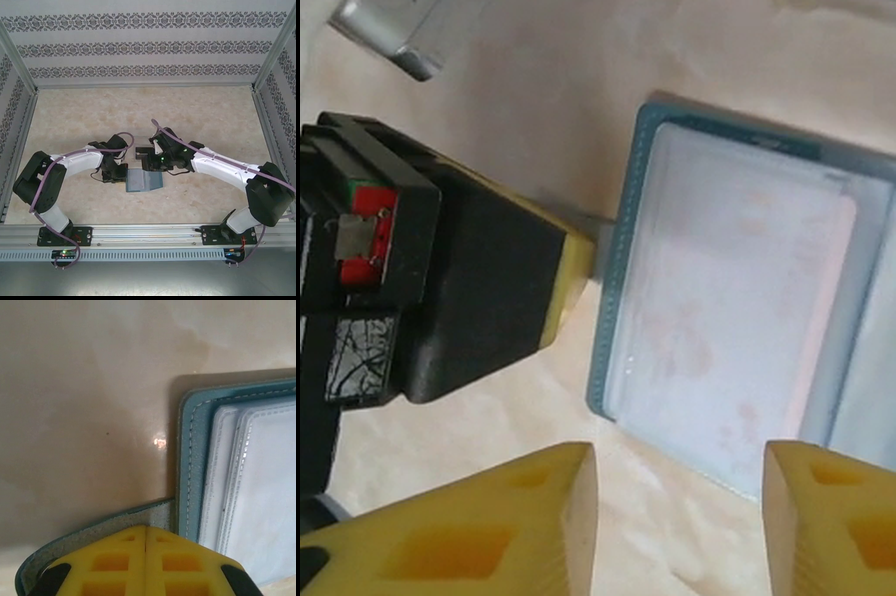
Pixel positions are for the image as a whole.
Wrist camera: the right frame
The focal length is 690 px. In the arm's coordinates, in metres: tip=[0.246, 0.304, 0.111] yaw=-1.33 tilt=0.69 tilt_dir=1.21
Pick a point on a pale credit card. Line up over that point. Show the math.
Pale credit card: at (730, 297)
Going straight down, the gripper lands at: (883, 333)
Offset right in the image ≈ -0.042 m
Offset up in the image ≈ 0.005 m
Image right, in the arm's axes = (cos(yaw), sin(yaw)) = (cos(-1.33), sin(-1.33)) = (0.238, -0.971)
Image up, in the arm's axes = (-sin(yaw), cos(yaw)) = (0.971, 0.238)
Move = offset right · image right + offset up · image up = -0.042 · (0.238, -0.971) + 0.005 · (0.971, 0.238) = (-0.005, 0.042) m
Goal = tip + move = (0.246, 0.304) + (-0.005, 0.042) = (0.241, 0.346) m
Length of the move = √((-0.005)² + 0.042²) = 0.042 m
Lined up already (within 0.02 m)? 0.042 ≥ 0.02, so no
